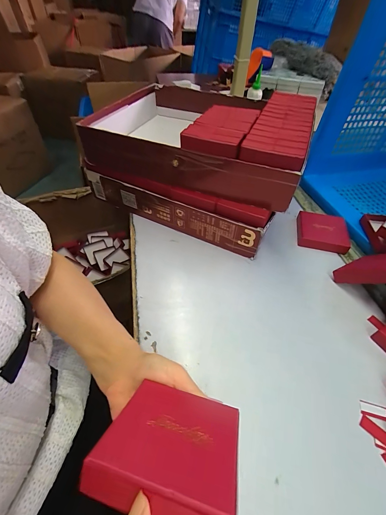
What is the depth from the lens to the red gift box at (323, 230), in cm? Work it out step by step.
Edges: (296, 227), (349, 237)
Real size parallel to the image plane ≈ 11.1 cm
Apparent size = √((349 − 296)² + (237 − 227)²) = 54 px
Focal length ≈ 240 px
Depth = focal length × real size / apparent size = 240 × 11.1 / 54 = 49.3 cm
